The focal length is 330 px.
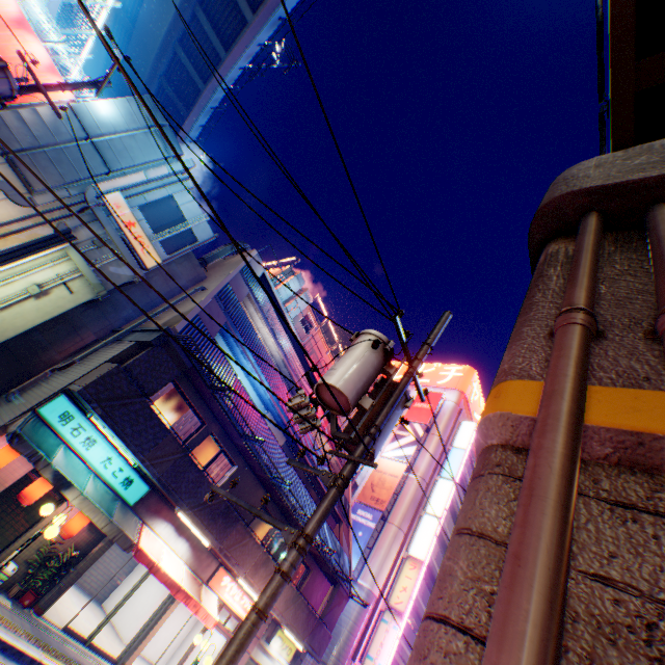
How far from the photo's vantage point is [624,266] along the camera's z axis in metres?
3.02

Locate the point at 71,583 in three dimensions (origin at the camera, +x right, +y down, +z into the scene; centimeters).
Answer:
(-806, 774, 1025)

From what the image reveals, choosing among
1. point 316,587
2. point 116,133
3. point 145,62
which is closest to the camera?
point 116,133

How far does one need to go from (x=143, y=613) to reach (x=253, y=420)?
32.4 feet

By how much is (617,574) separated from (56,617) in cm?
1589

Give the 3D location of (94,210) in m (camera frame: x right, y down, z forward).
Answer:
(-8.37, -4.28, 11.66)

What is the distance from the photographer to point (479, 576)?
155 centimetres

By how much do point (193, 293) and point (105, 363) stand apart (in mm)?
4908

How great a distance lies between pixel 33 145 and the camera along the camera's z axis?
1041cm

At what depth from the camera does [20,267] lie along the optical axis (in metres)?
10.5

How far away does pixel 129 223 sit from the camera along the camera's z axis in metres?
12.6

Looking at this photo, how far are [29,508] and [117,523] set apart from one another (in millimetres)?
4857

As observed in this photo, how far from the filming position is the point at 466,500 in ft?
6.41

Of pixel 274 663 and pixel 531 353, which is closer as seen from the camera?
pixel 531 353

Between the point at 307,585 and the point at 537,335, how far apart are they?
20537 mm

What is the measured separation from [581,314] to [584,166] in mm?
3361

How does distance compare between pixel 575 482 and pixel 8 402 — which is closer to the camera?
pixel 575 482

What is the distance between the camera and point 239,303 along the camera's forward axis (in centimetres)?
1670

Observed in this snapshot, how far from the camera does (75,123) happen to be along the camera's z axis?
11.2m

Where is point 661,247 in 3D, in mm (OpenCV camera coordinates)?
(2602, -670, 2631)

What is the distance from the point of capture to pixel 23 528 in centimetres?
1203

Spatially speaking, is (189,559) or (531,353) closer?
(531,353)

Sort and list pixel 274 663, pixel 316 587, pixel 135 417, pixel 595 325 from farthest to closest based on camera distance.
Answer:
pixel 316 587 → pixel 274 663 → pixel 135 417 → pixel 595 325
